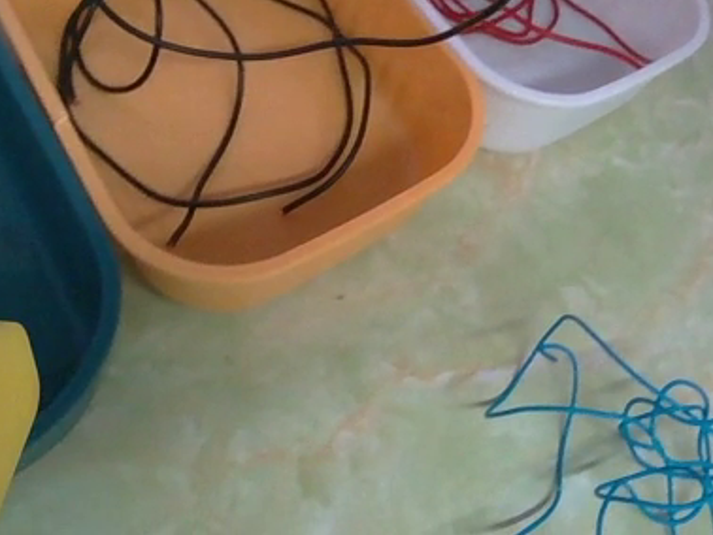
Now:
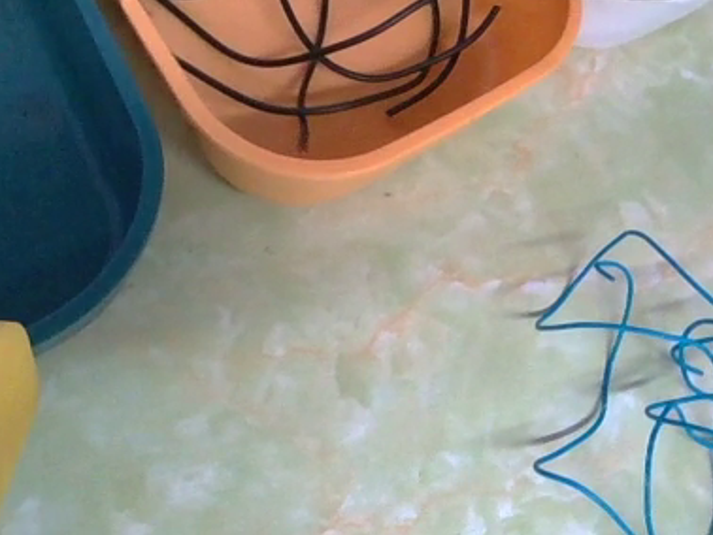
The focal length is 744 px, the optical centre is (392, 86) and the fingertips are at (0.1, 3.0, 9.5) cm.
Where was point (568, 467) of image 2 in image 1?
out of view
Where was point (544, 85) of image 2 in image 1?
[479, 181]
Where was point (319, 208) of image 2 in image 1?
[272, 314]
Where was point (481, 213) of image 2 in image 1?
[430, 308]
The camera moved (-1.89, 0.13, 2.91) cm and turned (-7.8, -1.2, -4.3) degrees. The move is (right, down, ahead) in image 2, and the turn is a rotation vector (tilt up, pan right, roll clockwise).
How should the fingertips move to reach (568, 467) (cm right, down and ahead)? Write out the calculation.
In image 1: out of view, so can't triangulate
Depth ≈ 26.8 cm
Right of the camera ≈ 6.4 cm
Down from the camera ≈ 13.9 cm
From the fingertips = (right, down, depth) - fingertips = (6.4, 13.9, 26.8) - (0.1, 3.0, 9.5) = (6.3, 10.9, 17.3) cm
If I closed now, would that point be between the fingertips? no
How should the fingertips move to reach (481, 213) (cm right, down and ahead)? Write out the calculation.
In image 1: (430, 308)
Lens distortion: small
Corrected for the turn = (430, 308) rotated by (7.8, 1.2, 4.3) degrees = (432, 204)
Shift in x = 432 - 481 = -49 px
Pixels from centre = 432 - 392 = 40 px
Depth = (focal length × move right - pixels from centre × move ahead) / shift = (744 × (-1.89) - 40 × 2.91) / (-49) = (-1406.16 - 116.4) / (-49) = -1522.56 / (-49) = 31.1 cm
Right of the camera = (x - centre x) × depth / focal length = (481 - 392) × 31.1 / 744 = 3.7 cm
Down from the camera = (y - centre y) × depth / focal length = (213 - 86) × 31.1 / 744 = 5.3 cm
From the fingertips = (right, down, depth) - fingertips = (3.7, 5.3, 31.1) - (0.1, 3.0, 9.5) = (3.6, 2.3, 21.6) cm
If I closed now, would that point be between the fingertips? no
